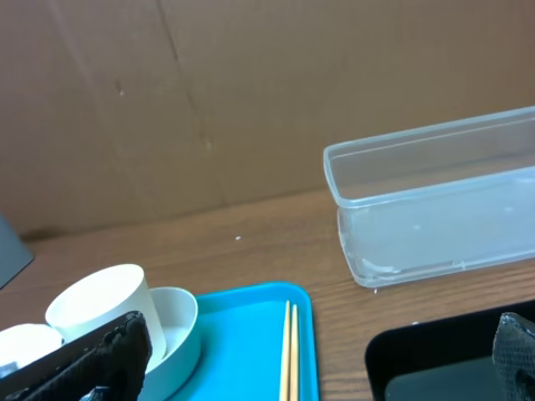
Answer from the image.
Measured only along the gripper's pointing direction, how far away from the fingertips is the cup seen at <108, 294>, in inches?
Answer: around 6.5 in
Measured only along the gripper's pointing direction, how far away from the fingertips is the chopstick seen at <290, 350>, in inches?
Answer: around 6.4 in
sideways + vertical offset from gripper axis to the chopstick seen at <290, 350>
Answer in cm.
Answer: 2.7 cm left, then 18.4 cm down
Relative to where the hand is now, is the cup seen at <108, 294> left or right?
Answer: left
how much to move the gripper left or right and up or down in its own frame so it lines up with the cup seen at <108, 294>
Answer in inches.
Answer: 7.0 in left, then 4.9 in down
